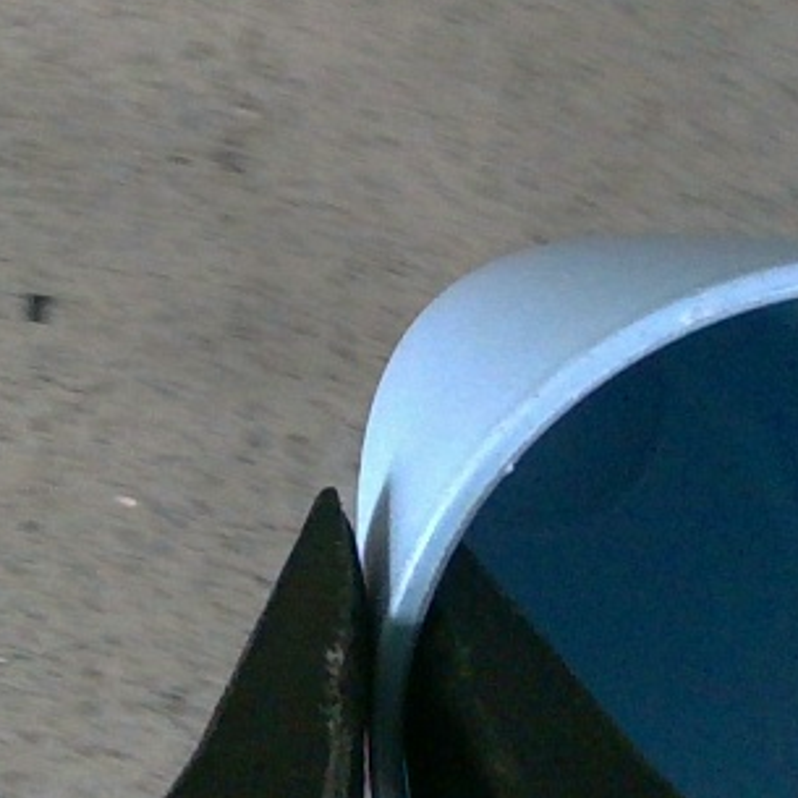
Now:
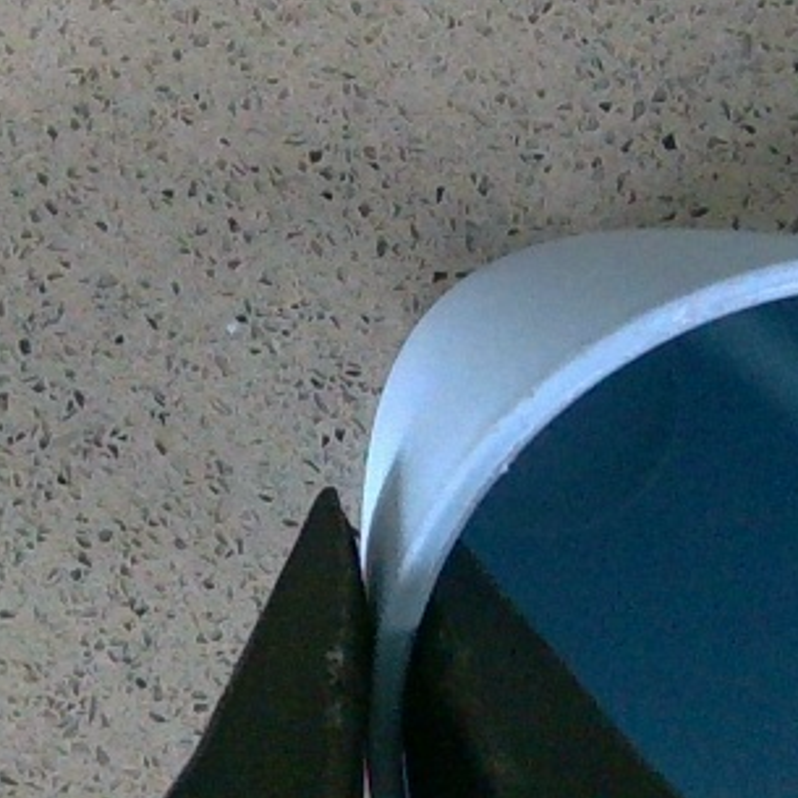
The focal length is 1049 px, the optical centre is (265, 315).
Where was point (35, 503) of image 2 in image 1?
hidden
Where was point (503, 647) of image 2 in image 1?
on the gripper
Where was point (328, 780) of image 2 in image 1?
on the gripper
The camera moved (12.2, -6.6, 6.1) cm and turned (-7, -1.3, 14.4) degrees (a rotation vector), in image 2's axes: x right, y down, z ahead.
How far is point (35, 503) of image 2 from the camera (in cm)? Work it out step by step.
Same point in image 1: hidden, so can't triangulate
Estimated depth ≈ 19.6 cm
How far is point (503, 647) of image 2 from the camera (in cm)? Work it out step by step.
Same point in image 1: it moves with the camera, so can't triangulate
Estimated depth ≈ 7.6 cm
